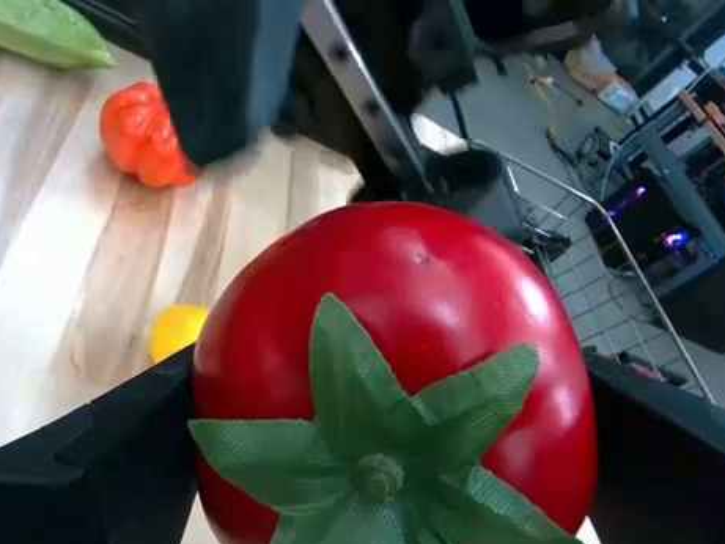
Input: If objects are stored in an array ordered by image column, with index 0 at the left, which gets index 0: the orange pepper at (137,131) or the red tomato at (448,296)?
Output: the orange pepper
Input: If sunlight bounced off a mirror at the red tomato at (448,296) and landed on the orange pepper at (137,131), which way in the frame would the reflected light travel, left or right?
Output: left
Input: Towing the green calyx at (371,480) and the orange pepper at (137,131) away from the lens together, is the orange pepper at (137,131) the trailing one?
Output: no
Input: If a printer prints this photo starting from its bottom edge, which of the red tomato at (448,296) or the green calyx at (371,480) gets printed first?
Output: the green calyx
Input: If the items were numbered upward starting from the bottom of the picture, which of the orange pepper at (137,131) or the green calyx at (371,480) gets the smaller number?
Output: the green calyx
